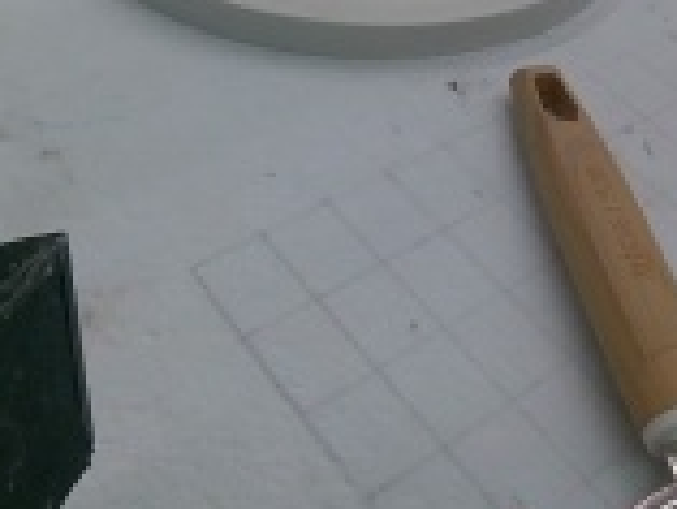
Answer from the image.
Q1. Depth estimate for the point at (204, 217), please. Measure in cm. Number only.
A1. 23.9

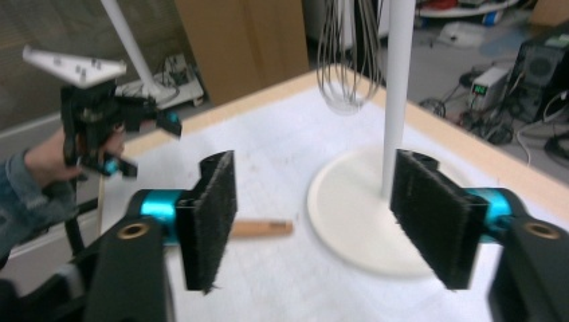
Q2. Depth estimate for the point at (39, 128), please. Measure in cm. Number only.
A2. 222.8

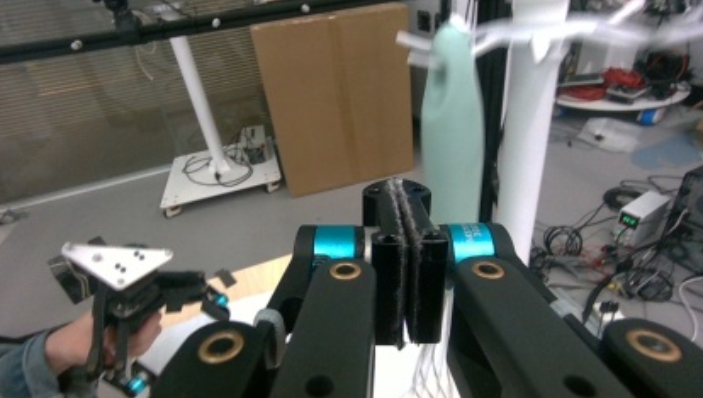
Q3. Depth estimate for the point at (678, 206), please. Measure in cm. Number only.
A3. 127.3

